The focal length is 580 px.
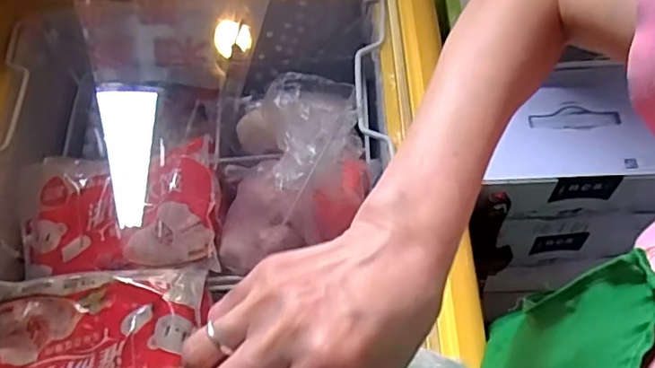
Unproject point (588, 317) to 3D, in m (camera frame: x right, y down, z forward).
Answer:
(0.124, 0.064, 0.276)

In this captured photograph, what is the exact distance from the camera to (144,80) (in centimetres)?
144.1

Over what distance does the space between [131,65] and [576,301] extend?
1.270m

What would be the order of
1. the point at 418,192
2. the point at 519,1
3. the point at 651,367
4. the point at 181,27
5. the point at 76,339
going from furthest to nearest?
the point at 181,27, the point at 76,339, the point at 519,1, the point at 418,192, the point at 651,367

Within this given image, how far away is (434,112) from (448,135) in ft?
0.054

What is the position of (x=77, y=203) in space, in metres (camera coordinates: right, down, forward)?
(-0.313, 0.024, 0.726)

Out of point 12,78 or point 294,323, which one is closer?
point 294,323

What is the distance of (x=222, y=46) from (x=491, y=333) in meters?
1.042

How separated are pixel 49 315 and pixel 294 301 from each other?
50.5 centimetres

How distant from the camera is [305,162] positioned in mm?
631

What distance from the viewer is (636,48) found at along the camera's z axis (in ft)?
0.886

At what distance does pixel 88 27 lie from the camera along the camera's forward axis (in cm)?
122.1

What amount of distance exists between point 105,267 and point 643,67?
593mm

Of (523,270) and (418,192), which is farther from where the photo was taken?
(523,270)

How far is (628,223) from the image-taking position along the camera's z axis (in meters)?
0.770

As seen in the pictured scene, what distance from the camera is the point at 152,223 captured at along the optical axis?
701 millimetres

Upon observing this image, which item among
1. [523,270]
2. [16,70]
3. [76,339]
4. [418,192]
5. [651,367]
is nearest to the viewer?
[651,367]

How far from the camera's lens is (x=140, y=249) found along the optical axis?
688 millimetres

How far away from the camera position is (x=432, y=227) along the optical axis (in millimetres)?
279

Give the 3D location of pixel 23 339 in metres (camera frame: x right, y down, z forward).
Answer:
(-0.333, 0.170, 0.634)

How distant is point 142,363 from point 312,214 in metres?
0.240

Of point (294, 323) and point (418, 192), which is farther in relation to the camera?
point (418, 192)

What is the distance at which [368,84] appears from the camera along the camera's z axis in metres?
0.903
